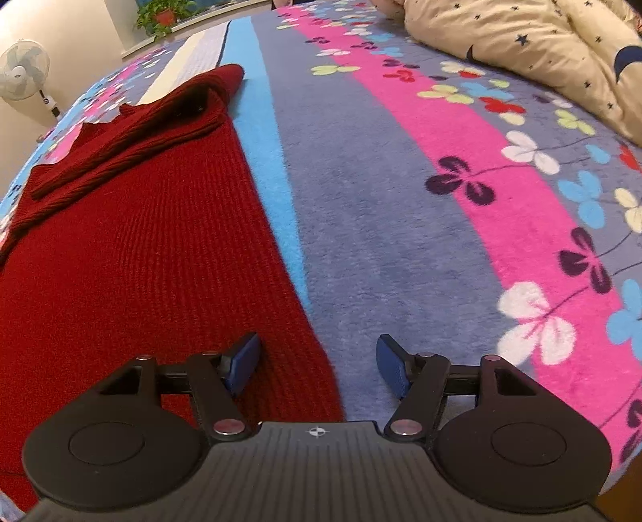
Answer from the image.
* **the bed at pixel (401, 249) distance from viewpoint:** 19 centimeters
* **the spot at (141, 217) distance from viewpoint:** 24 centimeters
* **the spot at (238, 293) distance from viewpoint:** 18 centimeters
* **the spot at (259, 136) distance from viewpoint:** 30 centimeters
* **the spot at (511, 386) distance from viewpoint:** 7 centimeters
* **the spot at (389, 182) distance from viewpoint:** 23 centimeters
